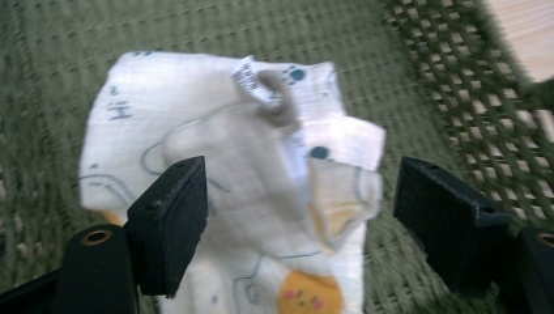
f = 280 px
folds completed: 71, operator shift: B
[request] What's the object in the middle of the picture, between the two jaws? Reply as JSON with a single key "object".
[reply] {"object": "crumpled white patterned cloth"}
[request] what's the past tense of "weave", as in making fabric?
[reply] Wove
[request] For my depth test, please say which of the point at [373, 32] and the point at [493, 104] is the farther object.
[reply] point at [373, 32]
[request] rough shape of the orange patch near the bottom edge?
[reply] Roundish blob
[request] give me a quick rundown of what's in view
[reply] A crumpled white cloth with printed blue-grey and orange patterns lies on a green woven surface. Two black gripper jaws come in from the left and right, on either side of it. A bit of light-coloured surface shows at the top right corner.
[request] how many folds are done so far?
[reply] 71 folds
